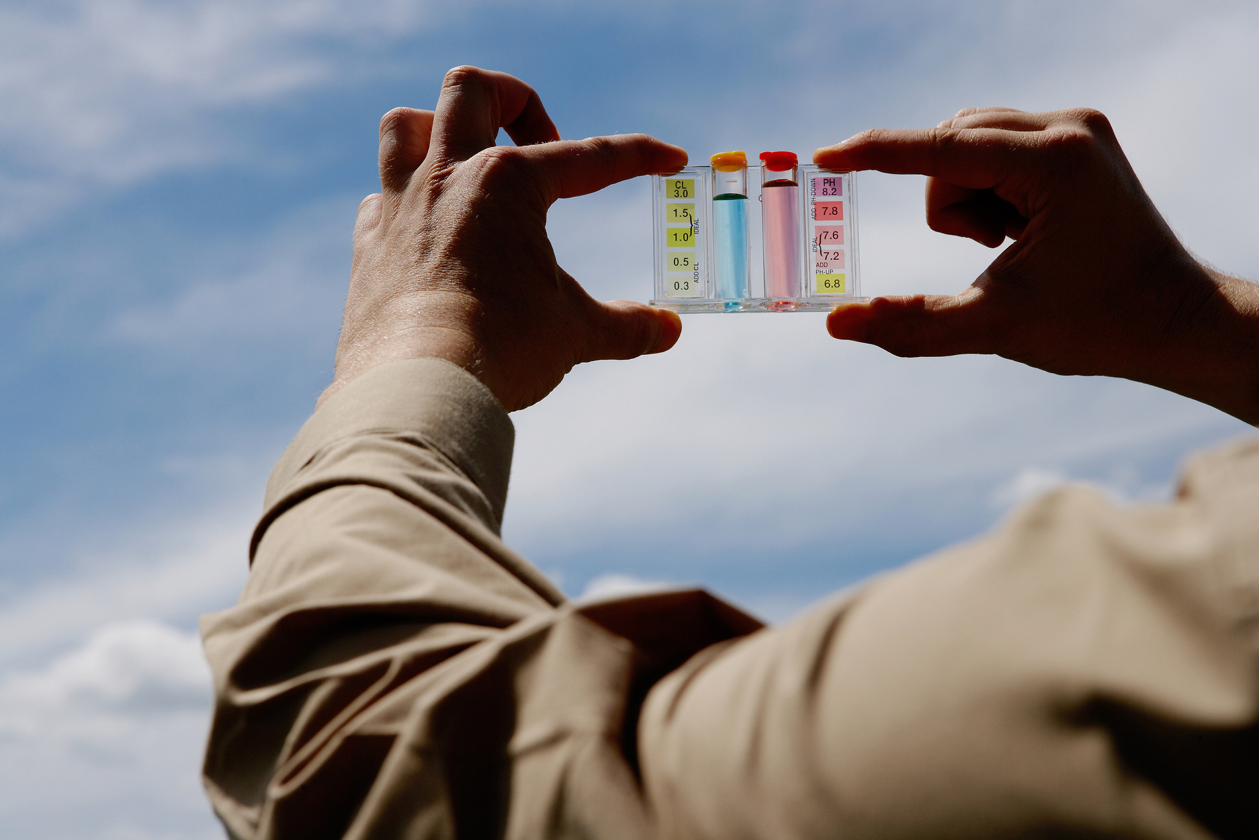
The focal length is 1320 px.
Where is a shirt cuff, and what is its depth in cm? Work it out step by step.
Pixel: (415, 412)
Edge pixels: (307, 422), (514, 427)
Apparent size = sqrt((514 - 307)^2 + (427 - 422)^2) = 207 px
Actual size: about 10.0 cm
Depth = focal length * actual size / apparent size = 1320 * 10.0 / 207 = 63.8 cm
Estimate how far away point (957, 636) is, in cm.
39.5
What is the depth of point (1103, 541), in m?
0.391
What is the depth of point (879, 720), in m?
0.397
